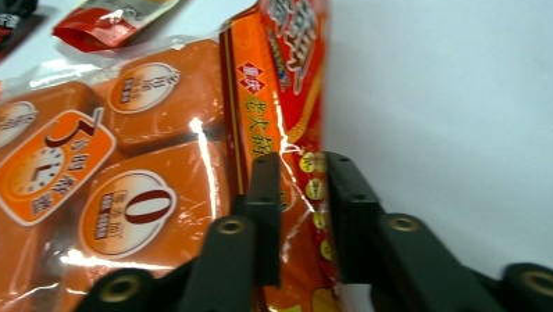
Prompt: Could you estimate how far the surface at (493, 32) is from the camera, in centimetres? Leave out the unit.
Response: 14.7

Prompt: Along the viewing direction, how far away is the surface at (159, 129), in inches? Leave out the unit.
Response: 5.2

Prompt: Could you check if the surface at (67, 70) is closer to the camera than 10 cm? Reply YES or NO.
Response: NO

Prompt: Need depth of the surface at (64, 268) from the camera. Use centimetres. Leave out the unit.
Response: 10.5

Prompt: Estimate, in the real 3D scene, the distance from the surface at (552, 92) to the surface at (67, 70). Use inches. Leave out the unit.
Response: 10.9

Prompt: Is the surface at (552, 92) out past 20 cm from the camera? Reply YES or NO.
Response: NO

